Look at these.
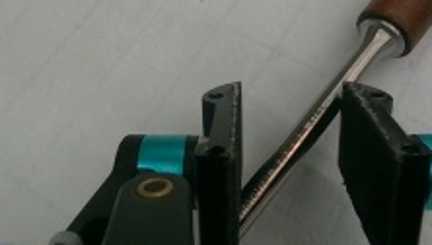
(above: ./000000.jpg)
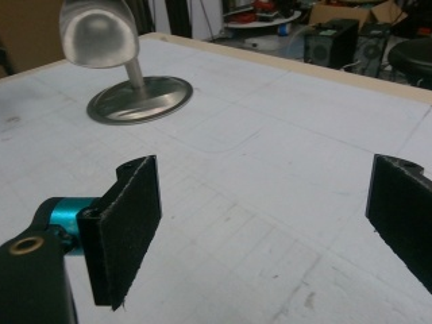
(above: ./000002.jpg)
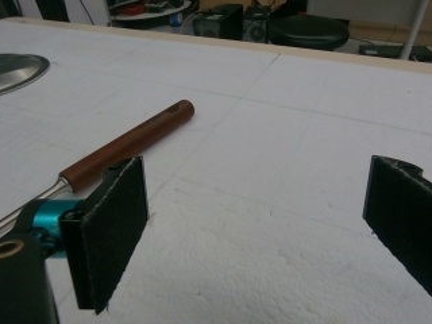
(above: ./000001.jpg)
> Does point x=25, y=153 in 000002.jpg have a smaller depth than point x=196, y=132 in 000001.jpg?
No.
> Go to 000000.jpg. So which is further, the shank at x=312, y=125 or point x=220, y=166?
The shank at x=312, y=125.
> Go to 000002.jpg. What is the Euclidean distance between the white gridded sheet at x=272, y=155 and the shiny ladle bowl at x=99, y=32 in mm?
235 millimeters.
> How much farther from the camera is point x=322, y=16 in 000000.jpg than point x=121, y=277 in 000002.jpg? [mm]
54 millimeters.
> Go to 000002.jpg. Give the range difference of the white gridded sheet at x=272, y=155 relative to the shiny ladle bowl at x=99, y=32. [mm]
-45 millimeters.
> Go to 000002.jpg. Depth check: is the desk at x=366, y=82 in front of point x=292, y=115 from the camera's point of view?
No.
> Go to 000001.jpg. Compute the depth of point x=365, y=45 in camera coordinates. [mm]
1803 millimeters.
